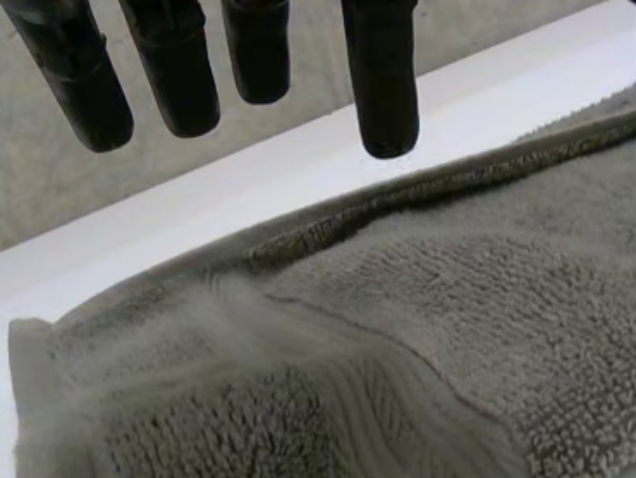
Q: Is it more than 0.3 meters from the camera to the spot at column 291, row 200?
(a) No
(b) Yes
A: b
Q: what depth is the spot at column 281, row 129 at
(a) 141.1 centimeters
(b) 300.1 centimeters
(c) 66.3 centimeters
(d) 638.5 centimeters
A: c
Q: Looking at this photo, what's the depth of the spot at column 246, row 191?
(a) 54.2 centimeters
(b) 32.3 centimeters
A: a
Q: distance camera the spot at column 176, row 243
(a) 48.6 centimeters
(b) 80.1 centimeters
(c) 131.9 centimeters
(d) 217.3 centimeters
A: a
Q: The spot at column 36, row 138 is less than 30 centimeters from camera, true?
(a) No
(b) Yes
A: a
